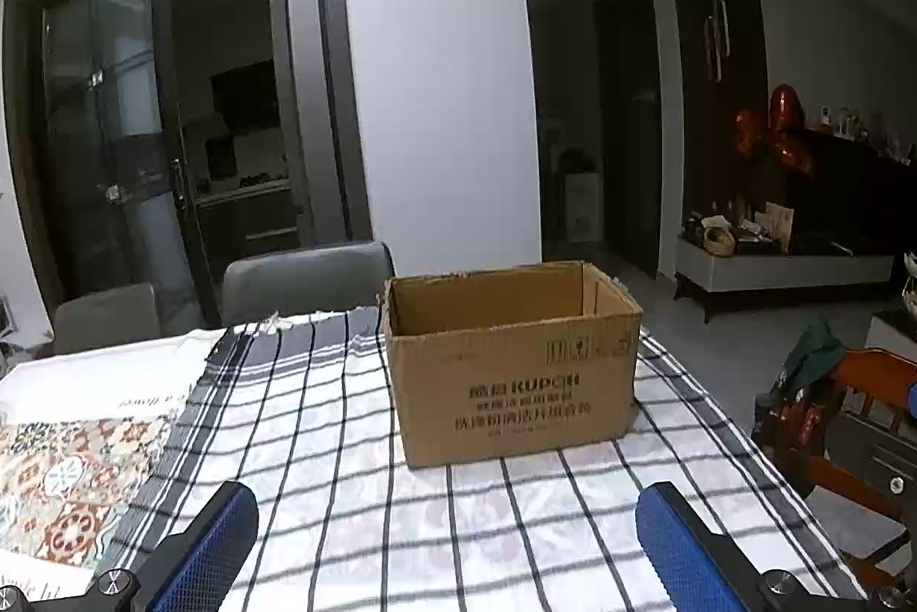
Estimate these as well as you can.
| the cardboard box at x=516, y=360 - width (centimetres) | 21.4 |
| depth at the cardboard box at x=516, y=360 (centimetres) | 37.4 |
